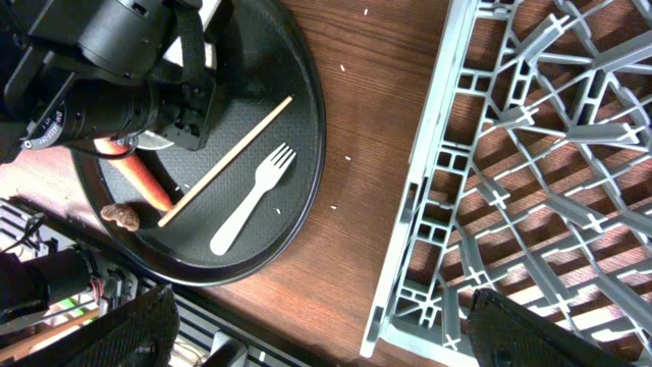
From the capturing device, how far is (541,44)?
0.216m

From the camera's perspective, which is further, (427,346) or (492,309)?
(427,346)

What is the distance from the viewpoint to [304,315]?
0.380 metres

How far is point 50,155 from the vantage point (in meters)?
0.484

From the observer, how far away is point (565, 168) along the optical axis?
27.3cm

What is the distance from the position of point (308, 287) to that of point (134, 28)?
296 mm

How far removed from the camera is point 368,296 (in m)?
0.349

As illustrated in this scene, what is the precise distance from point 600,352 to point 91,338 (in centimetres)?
9.5

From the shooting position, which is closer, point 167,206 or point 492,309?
point 492,309

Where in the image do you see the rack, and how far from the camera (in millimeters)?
(530,153), 278 millimeters

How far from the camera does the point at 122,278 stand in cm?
43.2

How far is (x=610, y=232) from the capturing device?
270 mm

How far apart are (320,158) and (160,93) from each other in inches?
5.91

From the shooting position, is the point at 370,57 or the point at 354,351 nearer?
the point at 370,57

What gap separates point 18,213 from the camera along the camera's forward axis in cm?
50.4

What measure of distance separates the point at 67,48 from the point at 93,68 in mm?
13

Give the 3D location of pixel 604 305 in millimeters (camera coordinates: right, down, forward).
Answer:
(238, 104, 277)

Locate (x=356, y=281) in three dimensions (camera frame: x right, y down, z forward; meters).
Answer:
(0.035, 0.105, 0.352)
